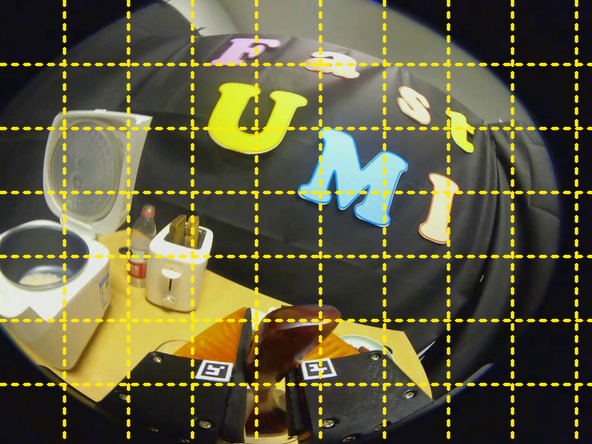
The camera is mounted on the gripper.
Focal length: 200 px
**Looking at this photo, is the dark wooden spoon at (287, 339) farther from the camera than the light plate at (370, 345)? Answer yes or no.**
No

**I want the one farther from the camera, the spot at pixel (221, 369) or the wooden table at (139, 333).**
The wooden table at (139, 333)

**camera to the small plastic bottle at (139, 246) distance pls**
12.0 inches

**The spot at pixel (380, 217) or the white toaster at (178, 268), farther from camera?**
The spot at pixel (380, 217)

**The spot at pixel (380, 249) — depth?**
25.5 inches

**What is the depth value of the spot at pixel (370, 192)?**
25.1 inches

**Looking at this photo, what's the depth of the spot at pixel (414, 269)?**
25.6 inches

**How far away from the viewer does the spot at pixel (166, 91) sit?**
20.5 inches

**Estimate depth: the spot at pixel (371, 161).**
24.9 inches

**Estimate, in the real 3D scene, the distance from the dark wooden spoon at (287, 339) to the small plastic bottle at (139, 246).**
15.6 inches

